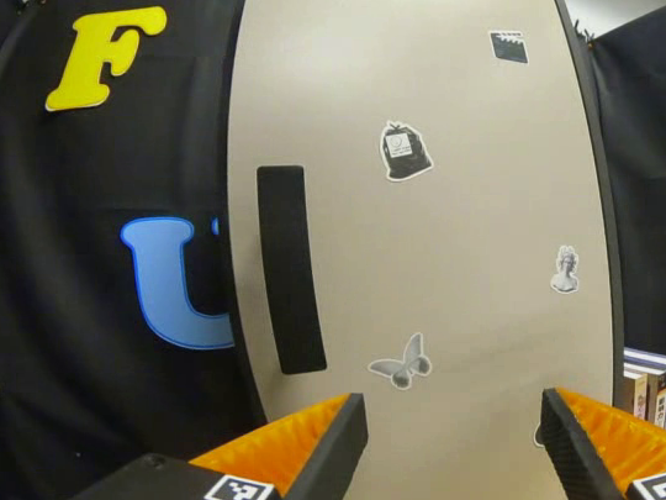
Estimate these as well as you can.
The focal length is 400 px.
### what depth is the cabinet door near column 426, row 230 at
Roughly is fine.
The camera is 325 mm from the cabinet door near column 426, row 230.

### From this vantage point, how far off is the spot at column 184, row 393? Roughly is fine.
771 mm from the camera.

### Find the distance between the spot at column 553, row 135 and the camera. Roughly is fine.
The depth is 329 mm.

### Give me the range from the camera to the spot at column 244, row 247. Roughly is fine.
Somewhere near 315 mm.

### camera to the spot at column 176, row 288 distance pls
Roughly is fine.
Roughly 776 mm from the viewpoint.

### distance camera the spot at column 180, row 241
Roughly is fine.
It's roughly 783 mm from the lens.

